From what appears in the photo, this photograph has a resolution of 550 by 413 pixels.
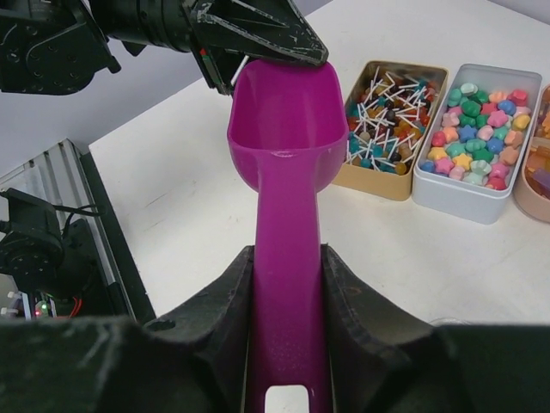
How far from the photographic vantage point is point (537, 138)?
41.4 centimetres

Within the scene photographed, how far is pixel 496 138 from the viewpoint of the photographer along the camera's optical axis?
444 mm

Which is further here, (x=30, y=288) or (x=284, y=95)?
(x=30, y=288)

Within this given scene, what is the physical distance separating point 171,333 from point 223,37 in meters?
0.221

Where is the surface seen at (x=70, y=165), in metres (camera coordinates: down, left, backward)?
(-0.071, 0.356, -0.664)

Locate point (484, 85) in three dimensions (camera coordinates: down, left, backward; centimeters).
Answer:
(-16.0, -27.7, -47.6)

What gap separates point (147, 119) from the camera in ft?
2.205

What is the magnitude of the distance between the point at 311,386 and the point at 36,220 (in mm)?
425

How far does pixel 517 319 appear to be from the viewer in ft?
1.137

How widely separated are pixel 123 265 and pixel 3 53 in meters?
0.303

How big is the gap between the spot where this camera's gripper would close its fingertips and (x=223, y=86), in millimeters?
185

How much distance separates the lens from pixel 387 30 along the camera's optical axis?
2.084ft

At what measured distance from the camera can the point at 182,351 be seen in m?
0.046

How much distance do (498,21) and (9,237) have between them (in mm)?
735

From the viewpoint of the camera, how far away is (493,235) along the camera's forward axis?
0.397m

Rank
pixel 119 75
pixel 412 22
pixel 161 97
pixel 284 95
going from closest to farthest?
pixel 284 95 → pixel 412 22 → pixel 119 75 → pixel 161 97

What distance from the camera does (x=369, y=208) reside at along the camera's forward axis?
1.497 ft

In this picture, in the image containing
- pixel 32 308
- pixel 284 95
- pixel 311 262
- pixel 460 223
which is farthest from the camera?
pixel 32 308

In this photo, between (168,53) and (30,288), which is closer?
(30,288)

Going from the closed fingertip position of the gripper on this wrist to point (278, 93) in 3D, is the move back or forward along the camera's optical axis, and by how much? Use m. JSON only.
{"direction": "forward", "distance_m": 0.069}

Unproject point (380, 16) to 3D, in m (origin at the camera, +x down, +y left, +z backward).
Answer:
(-0.343, -0.191, -0.661)

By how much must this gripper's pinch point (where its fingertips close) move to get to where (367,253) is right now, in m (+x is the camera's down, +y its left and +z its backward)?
(0.035, -0.101, -0.276)

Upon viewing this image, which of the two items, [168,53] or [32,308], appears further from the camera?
[168,53]

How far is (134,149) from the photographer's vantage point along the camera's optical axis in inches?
25.04

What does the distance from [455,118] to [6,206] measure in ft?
1.751

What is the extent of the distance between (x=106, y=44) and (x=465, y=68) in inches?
16.43

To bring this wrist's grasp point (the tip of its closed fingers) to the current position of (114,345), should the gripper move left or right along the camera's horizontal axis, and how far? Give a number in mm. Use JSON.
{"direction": "left", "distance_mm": 21}
